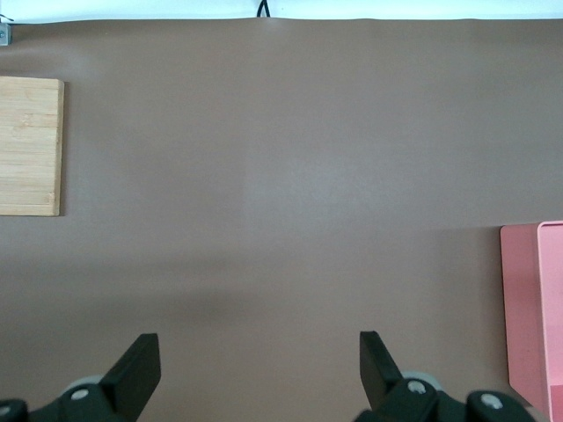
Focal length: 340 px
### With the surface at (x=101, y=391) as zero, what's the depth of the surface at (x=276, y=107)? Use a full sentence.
Relative to the camera, the surface at (x=276, y=107) is deeper than the surface at (x=101, y=391) by 20.1 in.

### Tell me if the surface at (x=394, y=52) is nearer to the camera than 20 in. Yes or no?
no

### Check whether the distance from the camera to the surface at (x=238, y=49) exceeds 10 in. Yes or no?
yes

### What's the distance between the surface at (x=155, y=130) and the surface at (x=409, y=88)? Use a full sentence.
The distance from the surface at (x=155, y=130) to the surface at (x=409, y=88) is 18.5 in.

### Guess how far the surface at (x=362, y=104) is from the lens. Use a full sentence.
From where the picture was taken, the surface at (x=362, y=104) is about 24.5 in away.

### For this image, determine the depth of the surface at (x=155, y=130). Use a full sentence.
From where the picture was taken, the surface at (x=155, y=130) is about 23.9 in away.

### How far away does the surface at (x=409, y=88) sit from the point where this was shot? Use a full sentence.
The distance between the camera and the surface at (x=409, y=88) comes out to 24.7 in.

